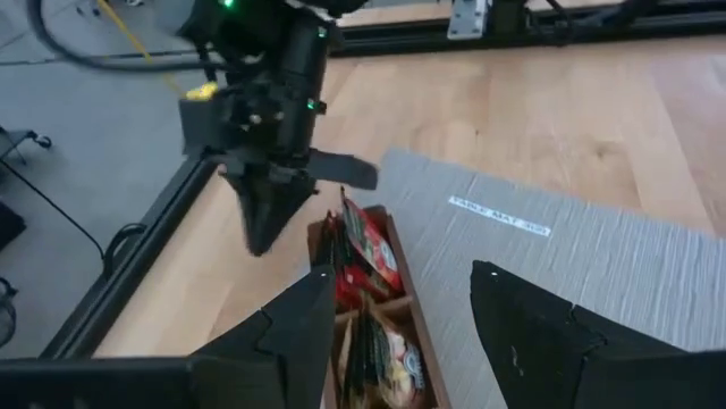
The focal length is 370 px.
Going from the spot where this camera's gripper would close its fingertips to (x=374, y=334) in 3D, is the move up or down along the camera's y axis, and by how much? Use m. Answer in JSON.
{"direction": "down", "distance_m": 0.063}

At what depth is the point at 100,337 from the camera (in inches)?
14.02

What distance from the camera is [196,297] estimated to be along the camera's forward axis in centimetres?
37.1

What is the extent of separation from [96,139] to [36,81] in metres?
1.584

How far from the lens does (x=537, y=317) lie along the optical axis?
0.229 feet

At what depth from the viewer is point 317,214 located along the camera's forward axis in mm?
411

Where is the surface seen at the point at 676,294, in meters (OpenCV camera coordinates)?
(0.239, 0.066, 0.280)

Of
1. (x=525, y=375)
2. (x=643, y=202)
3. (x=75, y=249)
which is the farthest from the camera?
(x=75, y=249)

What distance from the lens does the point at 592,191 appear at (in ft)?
1.167

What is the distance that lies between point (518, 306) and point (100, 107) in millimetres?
3560

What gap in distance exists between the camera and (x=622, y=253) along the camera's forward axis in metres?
0.310

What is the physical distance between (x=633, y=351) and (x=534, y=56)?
0.554m

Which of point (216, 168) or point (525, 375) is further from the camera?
point (216, 168)

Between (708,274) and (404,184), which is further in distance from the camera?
(404,184)

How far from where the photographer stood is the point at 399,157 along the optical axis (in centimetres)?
44.1

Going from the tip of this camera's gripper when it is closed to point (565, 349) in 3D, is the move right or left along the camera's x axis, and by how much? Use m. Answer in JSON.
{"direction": "right", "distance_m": 0.024}

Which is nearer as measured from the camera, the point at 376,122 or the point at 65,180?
the point at 376,122

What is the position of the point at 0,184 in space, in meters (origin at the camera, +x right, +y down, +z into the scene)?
(-2.313, -0.151, 2.307)

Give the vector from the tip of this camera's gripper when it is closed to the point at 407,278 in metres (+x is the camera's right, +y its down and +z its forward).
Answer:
(0.022, 0.035, 0.172)

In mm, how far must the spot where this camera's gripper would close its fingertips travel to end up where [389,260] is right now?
177

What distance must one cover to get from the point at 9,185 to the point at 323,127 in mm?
2946

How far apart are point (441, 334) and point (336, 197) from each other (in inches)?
7.63

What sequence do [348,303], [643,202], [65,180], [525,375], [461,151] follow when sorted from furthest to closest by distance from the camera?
[65,180] > [461,151] > [643,202] > [348,303] > [525,375]

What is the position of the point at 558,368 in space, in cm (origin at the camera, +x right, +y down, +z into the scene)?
(3.4, 2.8, 6.4)

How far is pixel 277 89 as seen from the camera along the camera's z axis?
275 millimetres

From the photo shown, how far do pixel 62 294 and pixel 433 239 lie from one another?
2.063 m

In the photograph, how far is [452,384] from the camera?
273 mm
